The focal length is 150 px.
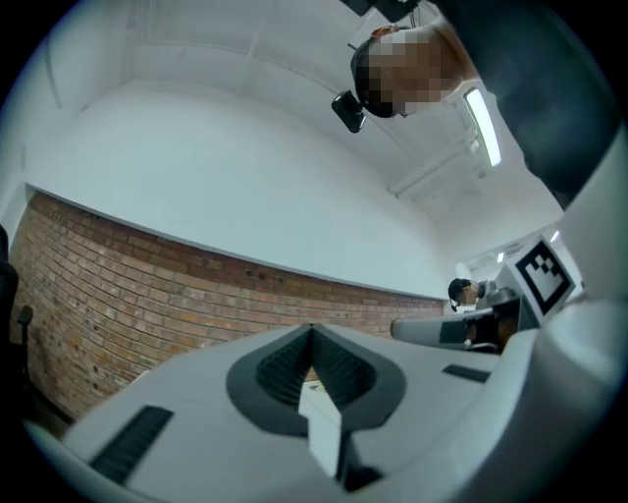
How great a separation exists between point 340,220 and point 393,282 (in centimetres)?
73.7

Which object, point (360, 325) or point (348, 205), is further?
point (348, 205)

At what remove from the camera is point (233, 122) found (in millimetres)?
893

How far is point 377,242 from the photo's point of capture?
1.269m

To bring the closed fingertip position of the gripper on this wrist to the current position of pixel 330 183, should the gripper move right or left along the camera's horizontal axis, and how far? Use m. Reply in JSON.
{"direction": "right", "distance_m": 0.145}

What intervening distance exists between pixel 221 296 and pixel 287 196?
27.88 inches

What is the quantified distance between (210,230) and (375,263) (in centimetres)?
115.5

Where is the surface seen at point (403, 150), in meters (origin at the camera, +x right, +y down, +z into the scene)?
(1.242, -1.374, 1.601)

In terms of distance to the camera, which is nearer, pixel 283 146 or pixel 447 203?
pixel 283 146

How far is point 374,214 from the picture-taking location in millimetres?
1405

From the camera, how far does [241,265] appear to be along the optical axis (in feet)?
2.611

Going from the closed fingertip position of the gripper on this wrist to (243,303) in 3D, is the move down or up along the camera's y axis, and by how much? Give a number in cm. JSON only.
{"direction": "down", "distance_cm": 22.5}

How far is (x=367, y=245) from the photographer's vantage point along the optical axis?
1183 millimetres

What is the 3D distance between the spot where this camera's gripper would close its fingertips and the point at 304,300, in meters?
0.850

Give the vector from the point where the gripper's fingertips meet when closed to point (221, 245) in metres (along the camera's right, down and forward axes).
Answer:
(-0.442, -0.085, 0.533)

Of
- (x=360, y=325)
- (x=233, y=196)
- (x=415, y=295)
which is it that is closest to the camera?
(x=233, y=196)

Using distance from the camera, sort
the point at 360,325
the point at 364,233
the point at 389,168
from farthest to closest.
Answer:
the point at 389,168 → the point at 364,233 → the point at 360,325

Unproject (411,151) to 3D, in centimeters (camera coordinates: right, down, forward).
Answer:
(138.1, -139.4, 160.8)

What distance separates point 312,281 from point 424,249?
1888mm

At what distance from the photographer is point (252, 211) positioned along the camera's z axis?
77.5 centimetres

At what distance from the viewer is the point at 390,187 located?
187.3cm

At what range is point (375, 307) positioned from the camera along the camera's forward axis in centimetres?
120.6

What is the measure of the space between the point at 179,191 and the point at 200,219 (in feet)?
0.729

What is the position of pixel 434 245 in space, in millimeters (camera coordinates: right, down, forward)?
(2201, -120, 2244)

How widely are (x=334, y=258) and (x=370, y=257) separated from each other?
38.0 cm

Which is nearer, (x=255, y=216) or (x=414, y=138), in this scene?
(x=255, y=216)

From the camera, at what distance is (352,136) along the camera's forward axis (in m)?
1.534
